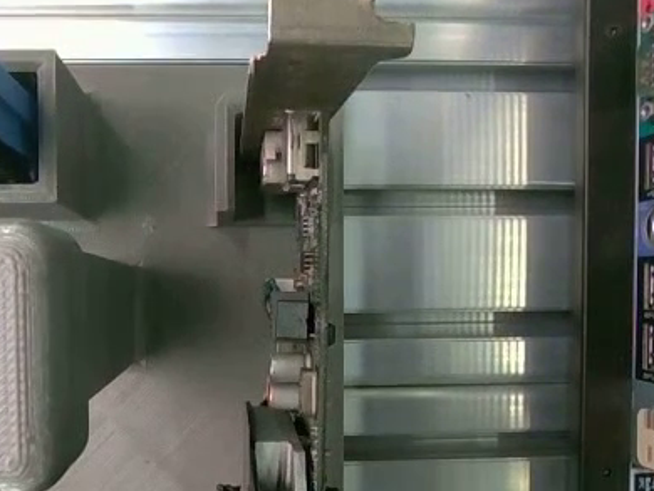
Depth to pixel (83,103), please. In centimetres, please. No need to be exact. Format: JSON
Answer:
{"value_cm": 19}
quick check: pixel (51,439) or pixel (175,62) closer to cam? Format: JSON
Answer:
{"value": "pixel (51,439)"}
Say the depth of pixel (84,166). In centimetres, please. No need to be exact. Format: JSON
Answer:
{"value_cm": 18}
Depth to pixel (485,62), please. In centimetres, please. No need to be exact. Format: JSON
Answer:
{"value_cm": 22}
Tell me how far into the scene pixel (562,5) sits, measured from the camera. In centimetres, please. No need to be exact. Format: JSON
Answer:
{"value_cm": 23}
